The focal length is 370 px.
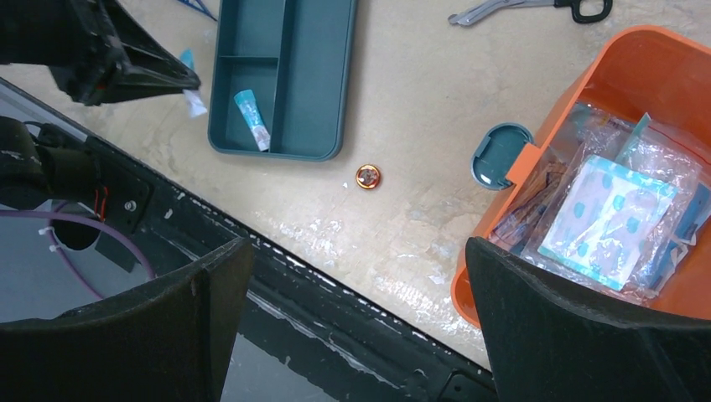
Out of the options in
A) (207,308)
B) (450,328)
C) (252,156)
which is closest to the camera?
(207,308)

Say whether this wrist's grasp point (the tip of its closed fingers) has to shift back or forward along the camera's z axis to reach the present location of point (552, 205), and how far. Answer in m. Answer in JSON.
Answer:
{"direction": "forward", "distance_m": 0.139}

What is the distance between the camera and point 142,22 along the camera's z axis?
1.511 feet

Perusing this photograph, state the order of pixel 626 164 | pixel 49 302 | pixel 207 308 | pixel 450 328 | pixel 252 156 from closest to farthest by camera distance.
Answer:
1. pixel 207 308
2. pixel 626 164
3. pixel 450 328
4. pixel 252 156
5. pixel 49 302

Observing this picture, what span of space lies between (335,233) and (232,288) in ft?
0.899

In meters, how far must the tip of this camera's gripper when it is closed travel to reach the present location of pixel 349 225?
0.247

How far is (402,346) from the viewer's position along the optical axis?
1.244 feet

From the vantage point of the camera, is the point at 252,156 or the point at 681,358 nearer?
the point at 681,358

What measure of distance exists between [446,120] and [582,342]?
1.052 ft

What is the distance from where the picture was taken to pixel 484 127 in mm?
359

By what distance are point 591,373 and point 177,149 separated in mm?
481

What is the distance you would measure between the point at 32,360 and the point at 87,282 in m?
0.540

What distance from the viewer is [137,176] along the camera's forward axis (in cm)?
45.7

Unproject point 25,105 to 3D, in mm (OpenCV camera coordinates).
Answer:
(-477, -145, 511)

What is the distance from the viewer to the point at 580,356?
0.072 m

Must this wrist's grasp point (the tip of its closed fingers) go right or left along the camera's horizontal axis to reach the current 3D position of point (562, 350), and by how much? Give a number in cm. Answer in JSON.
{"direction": "right", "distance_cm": 4.5}

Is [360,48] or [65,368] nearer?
[65,368]

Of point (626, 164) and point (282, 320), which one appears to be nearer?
point (626, 164)

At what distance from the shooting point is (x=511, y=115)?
353mm

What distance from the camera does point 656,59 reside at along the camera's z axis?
0.235 meters

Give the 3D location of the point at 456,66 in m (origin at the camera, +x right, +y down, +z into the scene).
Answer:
(0.095, -0.141, 0.365)

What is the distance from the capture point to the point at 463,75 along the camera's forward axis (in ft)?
1.192

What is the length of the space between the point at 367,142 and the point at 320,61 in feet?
0.346

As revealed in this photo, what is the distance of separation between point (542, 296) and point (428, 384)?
0.329 meters

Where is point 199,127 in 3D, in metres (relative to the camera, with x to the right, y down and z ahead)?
(-0.198, -0.097, 0.442)

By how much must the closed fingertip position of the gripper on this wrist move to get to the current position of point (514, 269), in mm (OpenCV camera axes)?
(46, 3, -44)

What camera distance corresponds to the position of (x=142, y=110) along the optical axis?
0.462 m
